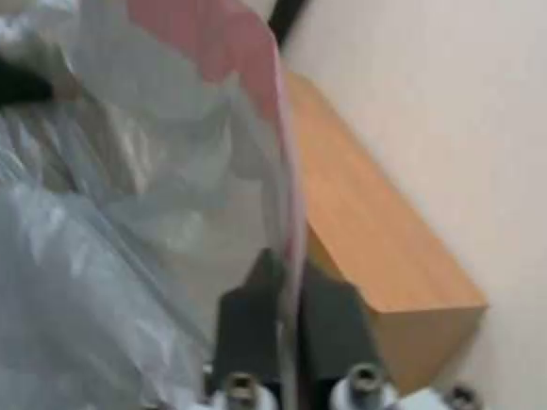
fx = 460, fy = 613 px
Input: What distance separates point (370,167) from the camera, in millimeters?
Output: About 667 mm.
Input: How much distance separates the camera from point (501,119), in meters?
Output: Looks like 0.626 m.
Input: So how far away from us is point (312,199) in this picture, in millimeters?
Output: It's roughly 426 mm from the lens.
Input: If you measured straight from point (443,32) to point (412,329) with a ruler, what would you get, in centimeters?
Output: Somewhere around 37.8 cm.
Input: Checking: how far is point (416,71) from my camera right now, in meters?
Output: It's roughly 0.705 m from the lens.
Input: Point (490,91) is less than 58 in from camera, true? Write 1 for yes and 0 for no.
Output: 1
